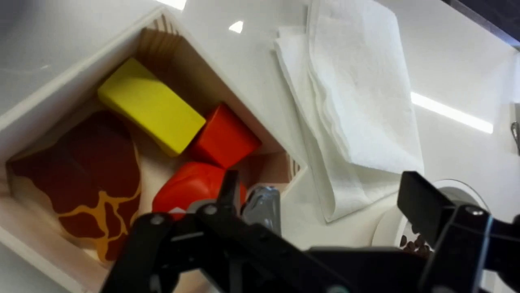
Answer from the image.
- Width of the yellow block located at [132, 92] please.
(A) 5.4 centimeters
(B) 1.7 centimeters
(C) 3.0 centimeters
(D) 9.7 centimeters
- (C) 3.0 centimeters
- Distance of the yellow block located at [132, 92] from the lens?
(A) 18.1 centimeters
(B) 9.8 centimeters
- (A) 18.1 centimeters
